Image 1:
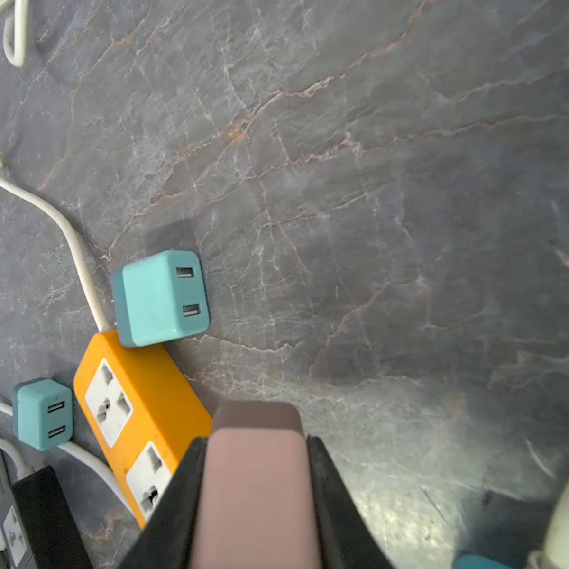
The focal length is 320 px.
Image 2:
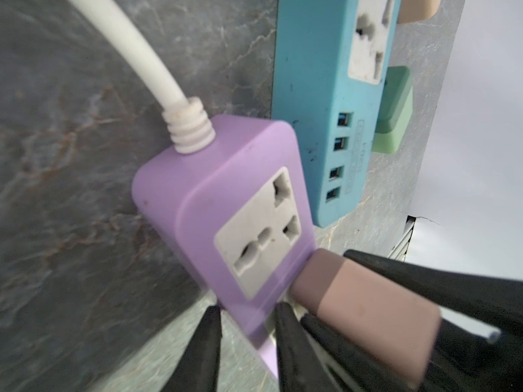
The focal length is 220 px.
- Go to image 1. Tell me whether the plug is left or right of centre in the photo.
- left
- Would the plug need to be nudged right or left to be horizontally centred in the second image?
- left
